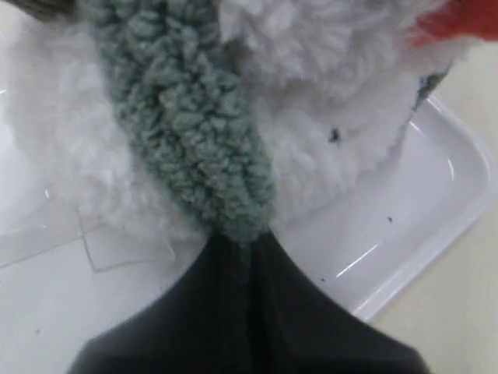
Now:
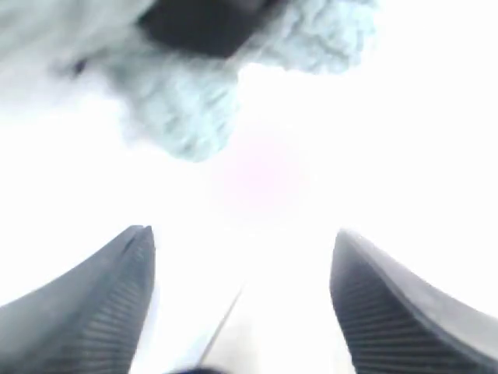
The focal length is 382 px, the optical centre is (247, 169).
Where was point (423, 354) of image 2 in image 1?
on the gripper
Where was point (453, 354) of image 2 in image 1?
on the gripper
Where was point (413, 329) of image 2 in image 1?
on the gripper
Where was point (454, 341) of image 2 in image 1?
on the gripper
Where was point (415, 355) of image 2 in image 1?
on the gripper
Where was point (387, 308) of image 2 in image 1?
on the gripper
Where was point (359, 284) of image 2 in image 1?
on the gripper
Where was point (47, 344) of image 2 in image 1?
on the gripper
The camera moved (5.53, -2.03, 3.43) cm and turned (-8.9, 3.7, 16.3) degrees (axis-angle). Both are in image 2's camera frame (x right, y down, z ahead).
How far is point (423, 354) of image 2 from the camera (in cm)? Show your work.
Match in image 1: it moves with the camera, so can't triangulate
Depth by eye ≈ 6.6 cm
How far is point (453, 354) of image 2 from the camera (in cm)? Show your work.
Match in image 1: it moves with the camera, so can't triangulate
Depth by eye ≈ 5.7 cm
